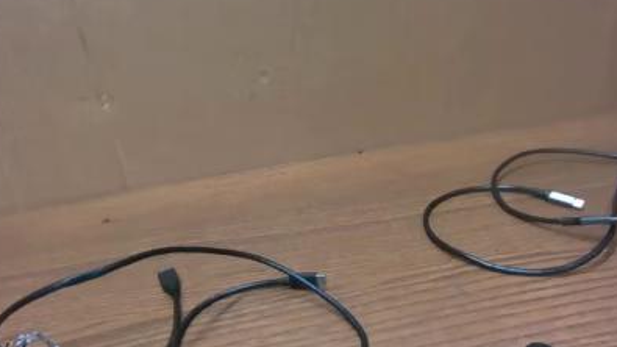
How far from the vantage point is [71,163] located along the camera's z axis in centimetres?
61.4

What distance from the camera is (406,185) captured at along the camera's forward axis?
545mm

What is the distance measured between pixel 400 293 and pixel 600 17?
17.08 inches

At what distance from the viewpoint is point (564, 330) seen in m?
0.337

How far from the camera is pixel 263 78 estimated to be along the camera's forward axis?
59.6 cm

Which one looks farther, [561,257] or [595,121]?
[595,121]

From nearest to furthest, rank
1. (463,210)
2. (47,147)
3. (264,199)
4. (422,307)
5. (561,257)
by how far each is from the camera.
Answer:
(422,307) → (561,257) → (463,210) → (264,199) → (47,147)

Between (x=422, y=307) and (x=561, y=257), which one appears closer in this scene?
(x=422, y=307)

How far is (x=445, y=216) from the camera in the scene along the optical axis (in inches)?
18.91

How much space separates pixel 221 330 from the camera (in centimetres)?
37.6

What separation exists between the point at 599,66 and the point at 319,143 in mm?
344

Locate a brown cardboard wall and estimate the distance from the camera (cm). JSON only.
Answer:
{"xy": [246, 28], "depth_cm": 57.2}

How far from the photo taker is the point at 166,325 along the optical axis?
387mm

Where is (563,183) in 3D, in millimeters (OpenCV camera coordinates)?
(245, 10, 507)

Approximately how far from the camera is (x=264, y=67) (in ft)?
1.940

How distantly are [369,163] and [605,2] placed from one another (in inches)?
12.63

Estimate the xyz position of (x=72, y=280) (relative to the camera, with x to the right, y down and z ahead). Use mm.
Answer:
(-221, 100, 457)

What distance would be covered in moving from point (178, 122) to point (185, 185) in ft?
0.255
